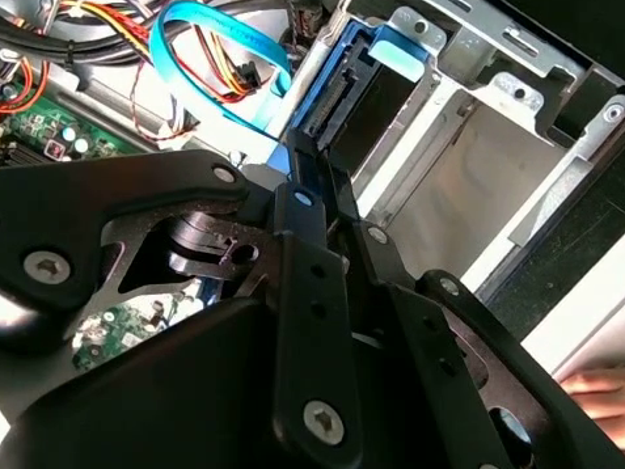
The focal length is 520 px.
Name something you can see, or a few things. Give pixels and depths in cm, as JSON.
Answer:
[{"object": "disk", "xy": [364, 94], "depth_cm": 16.2}]

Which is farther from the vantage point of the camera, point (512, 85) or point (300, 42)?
point (300, 42)

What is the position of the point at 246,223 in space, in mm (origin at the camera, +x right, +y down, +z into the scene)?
(-14, -2, 113)

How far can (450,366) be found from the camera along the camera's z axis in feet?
0.294

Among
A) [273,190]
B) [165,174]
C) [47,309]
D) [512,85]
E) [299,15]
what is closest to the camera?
[47,309]

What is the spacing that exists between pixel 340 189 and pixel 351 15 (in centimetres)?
5.9

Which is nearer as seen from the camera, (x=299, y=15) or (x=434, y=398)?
(x=434, y=398)

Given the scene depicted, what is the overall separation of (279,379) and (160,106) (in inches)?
10.74

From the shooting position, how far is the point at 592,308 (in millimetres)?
372

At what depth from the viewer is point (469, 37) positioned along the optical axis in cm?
15.4

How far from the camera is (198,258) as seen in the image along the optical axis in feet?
0.360

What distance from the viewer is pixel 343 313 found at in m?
0.088

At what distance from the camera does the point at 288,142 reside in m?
0.151

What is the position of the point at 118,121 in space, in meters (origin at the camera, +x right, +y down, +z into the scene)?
(-0.121, -0.071, 0.312)

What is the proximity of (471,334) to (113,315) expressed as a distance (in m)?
0.305

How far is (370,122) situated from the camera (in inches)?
6.52

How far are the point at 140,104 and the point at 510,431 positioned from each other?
0.278 m

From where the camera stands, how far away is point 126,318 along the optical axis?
362 millimetres
